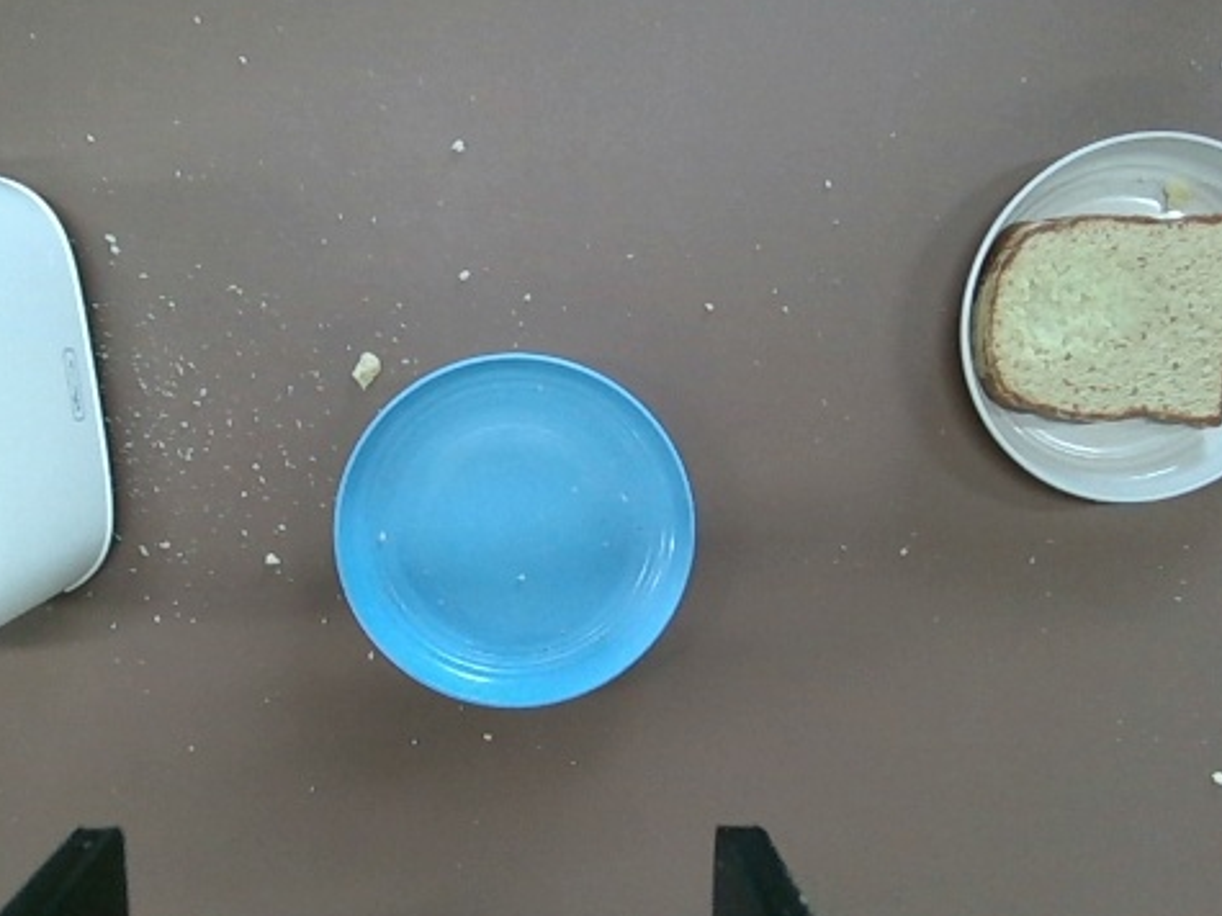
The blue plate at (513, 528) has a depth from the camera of 564 mm.
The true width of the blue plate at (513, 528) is 198 mm.
